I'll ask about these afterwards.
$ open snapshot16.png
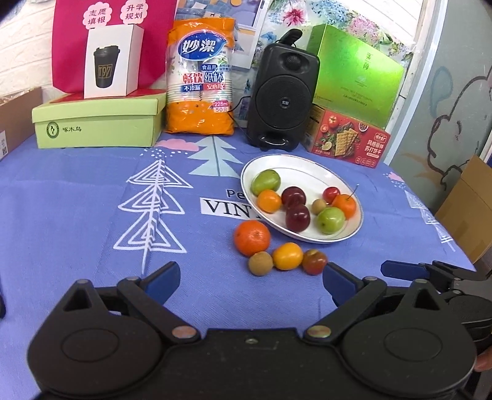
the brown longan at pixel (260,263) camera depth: 22.8 centimeters
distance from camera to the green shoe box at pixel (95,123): 31.8 centimeters
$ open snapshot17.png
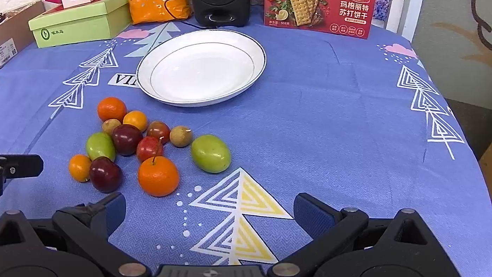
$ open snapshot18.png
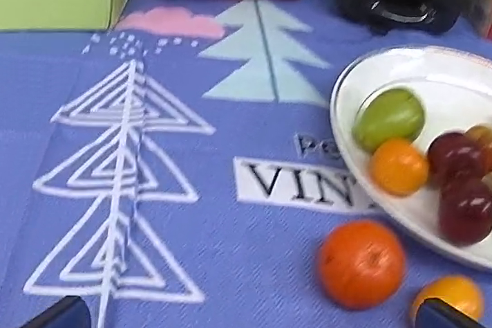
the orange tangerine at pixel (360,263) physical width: 4.2 centimeters
